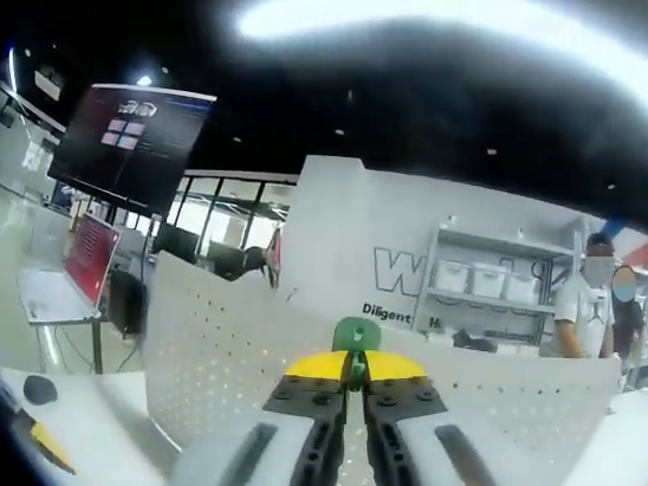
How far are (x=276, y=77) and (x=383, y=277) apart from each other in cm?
237.5

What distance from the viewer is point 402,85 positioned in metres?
1.709

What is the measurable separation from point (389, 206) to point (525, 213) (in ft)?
5.385

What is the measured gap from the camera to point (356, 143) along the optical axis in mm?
2658

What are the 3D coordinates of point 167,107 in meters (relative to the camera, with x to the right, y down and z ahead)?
(-0.444, -0.361, 0.513)

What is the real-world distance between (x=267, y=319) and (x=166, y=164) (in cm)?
48.7

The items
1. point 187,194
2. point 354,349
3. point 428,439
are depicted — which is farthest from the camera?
point 187,194

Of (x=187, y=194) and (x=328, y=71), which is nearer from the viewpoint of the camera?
(x=328, y=71)

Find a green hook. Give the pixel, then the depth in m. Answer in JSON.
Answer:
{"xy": [357, 334], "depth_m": 0.122}

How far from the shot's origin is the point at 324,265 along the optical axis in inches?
111.32

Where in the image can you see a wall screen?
(118, 133)

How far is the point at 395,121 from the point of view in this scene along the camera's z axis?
213.3 cm

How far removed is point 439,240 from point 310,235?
1457 millimetres

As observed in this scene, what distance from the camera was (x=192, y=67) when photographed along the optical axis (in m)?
1.989

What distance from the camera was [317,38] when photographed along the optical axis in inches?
59.34

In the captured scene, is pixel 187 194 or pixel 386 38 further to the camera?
pixel 187 194

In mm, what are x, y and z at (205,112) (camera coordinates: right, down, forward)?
(-320, -331, 536)

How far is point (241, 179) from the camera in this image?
4.326 m

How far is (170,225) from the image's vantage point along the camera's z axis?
7.954 feet
